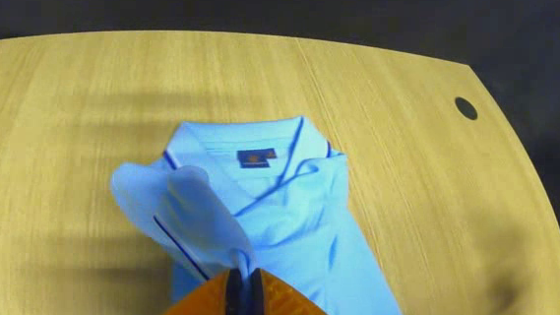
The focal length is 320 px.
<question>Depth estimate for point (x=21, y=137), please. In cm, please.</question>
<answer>26.9 centimeters</answer>
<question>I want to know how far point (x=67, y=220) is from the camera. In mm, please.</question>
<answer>243 millimeters</answer>
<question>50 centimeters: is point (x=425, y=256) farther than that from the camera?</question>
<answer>nope</answer>
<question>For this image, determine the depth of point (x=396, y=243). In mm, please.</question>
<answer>325 millimeters</answer>
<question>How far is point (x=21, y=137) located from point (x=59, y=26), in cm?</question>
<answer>20.3 centimeters</answer>
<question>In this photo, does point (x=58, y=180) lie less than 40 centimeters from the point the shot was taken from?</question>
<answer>yep</answer>
